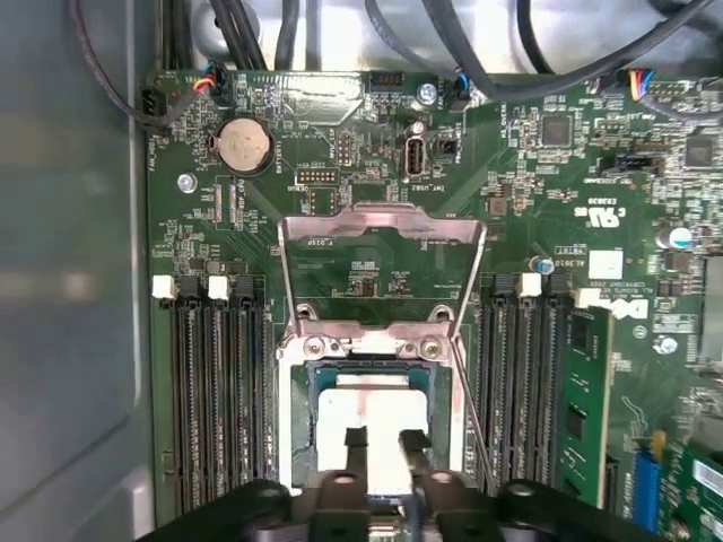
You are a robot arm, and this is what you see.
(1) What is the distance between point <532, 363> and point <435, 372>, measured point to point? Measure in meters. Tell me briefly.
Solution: A straight line from point <532, 363> to point <435, 372> would be 0.040m long.
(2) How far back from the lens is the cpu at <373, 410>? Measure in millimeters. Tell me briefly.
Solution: Along the camera's viewing axis, the cpu at <373, 410> is 173mm out.
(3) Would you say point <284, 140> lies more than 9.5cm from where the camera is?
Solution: Yes
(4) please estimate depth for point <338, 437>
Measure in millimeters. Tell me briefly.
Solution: Point <338, 437> has a depth from the camera of 172mm.
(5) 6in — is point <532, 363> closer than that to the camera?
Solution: No
